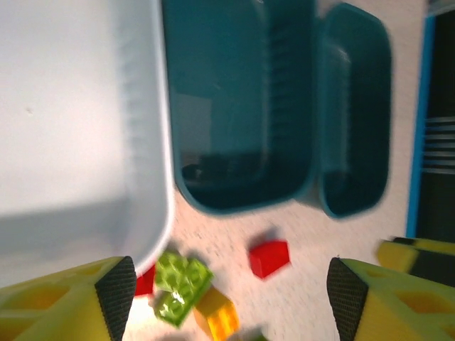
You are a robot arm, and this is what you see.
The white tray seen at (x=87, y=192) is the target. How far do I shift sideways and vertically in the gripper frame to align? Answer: 119 mm left / 47 mm down
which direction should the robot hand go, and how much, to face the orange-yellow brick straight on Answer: 15 mm left / 175 mm down
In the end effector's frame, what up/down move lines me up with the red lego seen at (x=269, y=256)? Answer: 164 mm down
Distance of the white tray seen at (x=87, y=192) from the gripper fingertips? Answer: 179 mm
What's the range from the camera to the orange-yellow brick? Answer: 269 mm
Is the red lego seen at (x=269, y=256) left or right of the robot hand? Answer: right
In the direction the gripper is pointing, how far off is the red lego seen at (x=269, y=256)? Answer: 176 mm
